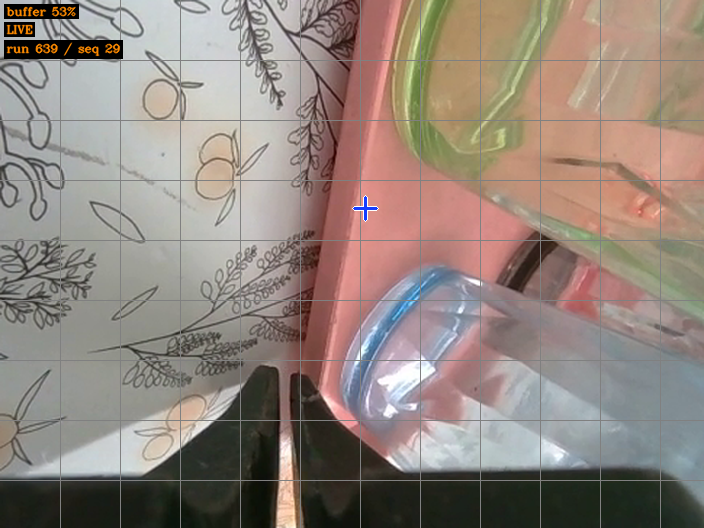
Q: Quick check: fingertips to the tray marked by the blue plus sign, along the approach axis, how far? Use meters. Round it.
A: Something like 0.03 meters.
